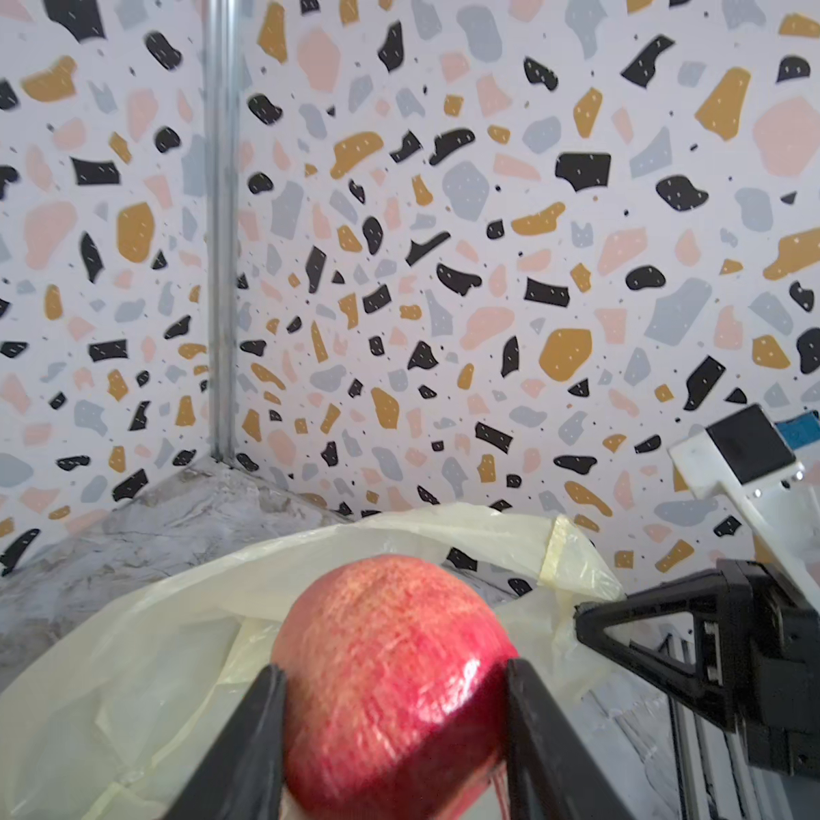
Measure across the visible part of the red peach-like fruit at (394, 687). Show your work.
Real span ≈ 4.1 cm
Endpoints: (286, 687), (506, 687)
Span in pixels = 506 - 286 = 220 px
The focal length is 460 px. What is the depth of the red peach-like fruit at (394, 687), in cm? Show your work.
Distance from the camera = focal length × real span / span in pixels = 460 × 4.1 / 220 = 8.6 cm
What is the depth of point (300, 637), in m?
0.090
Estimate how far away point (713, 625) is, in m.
0.225
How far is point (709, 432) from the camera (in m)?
0.221
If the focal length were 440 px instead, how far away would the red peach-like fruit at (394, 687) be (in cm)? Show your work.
Distance from the camera = focal length × real span / span in pixels = 440 × 4.1 / 220 = 8.2 cm
